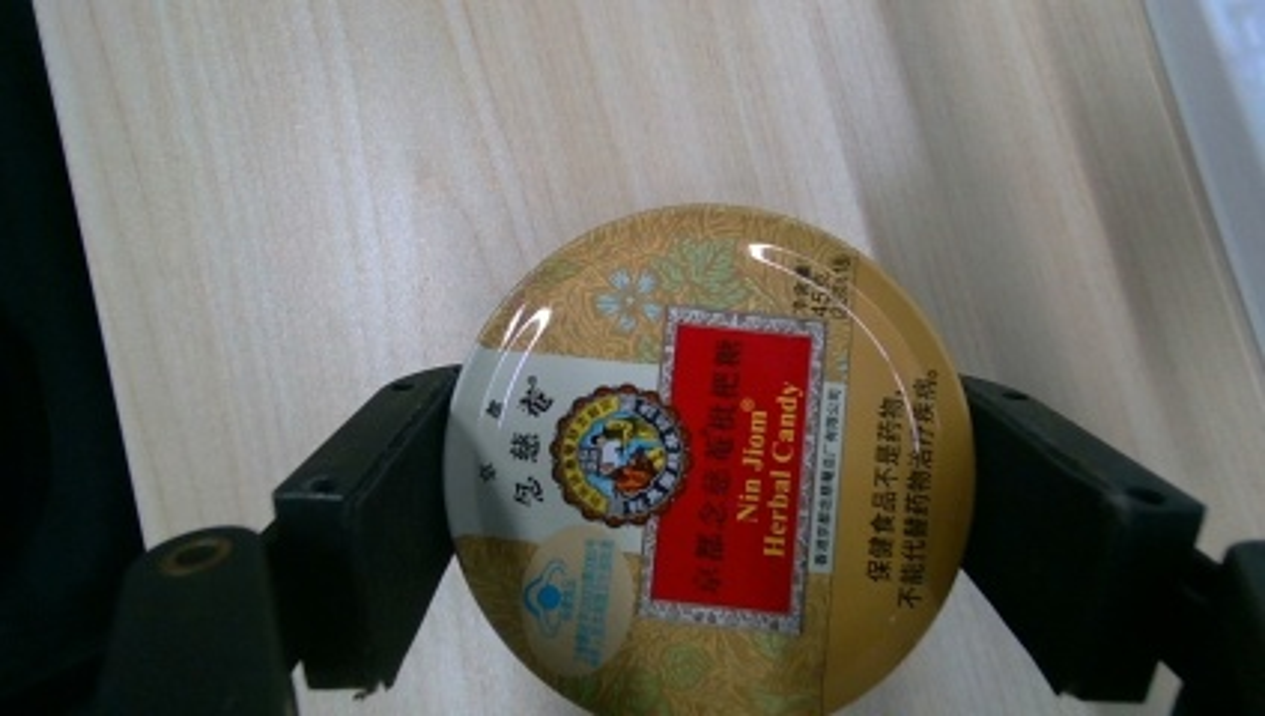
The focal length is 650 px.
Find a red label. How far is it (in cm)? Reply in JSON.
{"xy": [726, 556], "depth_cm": 8.0}
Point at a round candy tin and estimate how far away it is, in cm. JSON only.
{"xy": [708, 469], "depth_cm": 8.0}
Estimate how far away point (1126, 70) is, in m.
0.12
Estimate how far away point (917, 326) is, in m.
0.08
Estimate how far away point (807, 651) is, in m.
0.08
